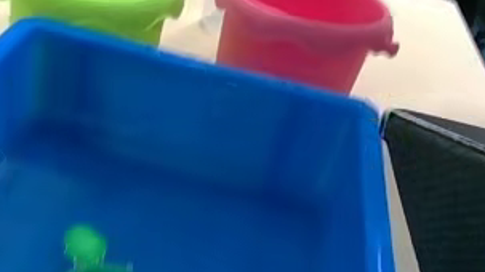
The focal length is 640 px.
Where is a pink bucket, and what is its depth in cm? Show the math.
Position in the image: (300, 24)
Edge pixels: (217, 4), (397, 48)
Apparent size = sqrt((397 - 217)**2 + (48 - 4)**2) = 185 px
True size ~ 11.7 cm
Distance = focal length * true size / apparent size = 640 * 11.7 / 185 = 40.5 cm
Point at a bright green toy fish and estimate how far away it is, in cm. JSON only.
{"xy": [84, 244], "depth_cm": 27.7}
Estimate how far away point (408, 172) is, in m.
0.091
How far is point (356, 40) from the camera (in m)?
0.374
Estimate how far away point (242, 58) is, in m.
0.420
